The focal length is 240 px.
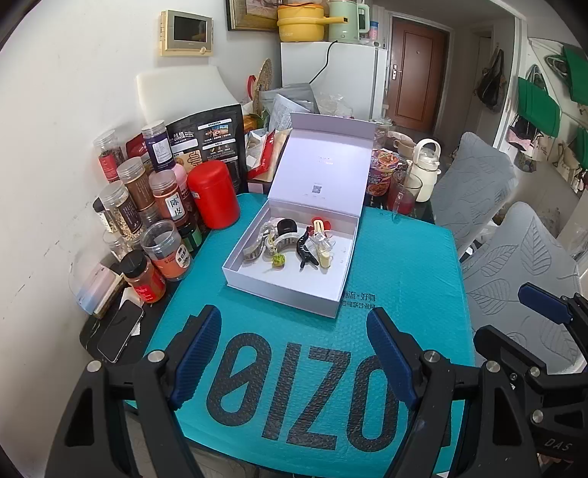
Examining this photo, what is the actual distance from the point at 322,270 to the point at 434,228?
33.0 cm

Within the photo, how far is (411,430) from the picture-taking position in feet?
0.141

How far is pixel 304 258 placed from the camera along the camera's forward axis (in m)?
0.484

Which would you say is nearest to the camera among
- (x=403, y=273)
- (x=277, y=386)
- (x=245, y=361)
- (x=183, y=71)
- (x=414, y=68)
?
(x=277, y=386)

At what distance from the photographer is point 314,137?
57.7 centimetres

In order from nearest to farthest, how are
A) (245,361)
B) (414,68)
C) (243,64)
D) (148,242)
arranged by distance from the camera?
(245,361)
(148,242)
(243,64)
(414,68)

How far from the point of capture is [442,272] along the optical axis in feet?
1.491

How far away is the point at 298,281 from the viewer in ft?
1.504

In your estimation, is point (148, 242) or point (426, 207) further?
point (426, 207)

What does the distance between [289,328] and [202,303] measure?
179mm

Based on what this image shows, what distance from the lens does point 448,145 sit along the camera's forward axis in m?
2.658

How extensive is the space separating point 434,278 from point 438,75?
3932 millimetres

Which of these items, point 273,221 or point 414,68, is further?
point 414,68

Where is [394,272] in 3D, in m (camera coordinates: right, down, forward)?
(0.217, 0.070, 0.468)

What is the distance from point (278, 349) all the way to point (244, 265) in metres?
0.195

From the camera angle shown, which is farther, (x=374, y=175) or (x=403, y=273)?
(x=374, y=175)

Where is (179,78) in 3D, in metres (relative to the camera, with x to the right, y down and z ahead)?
(-0.331, -0.472, 0.504)

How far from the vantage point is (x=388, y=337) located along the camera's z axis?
86 millimetres

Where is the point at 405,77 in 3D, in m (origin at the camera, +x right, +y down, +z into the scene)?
(1.781, -2.583, 2.754)

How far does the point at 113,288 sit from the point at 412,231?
2.422 feet

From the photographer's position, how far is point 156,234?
43.0cm

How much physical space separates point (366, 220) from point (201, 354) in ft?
1.781

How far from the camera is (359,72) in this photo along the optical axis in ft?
2.807
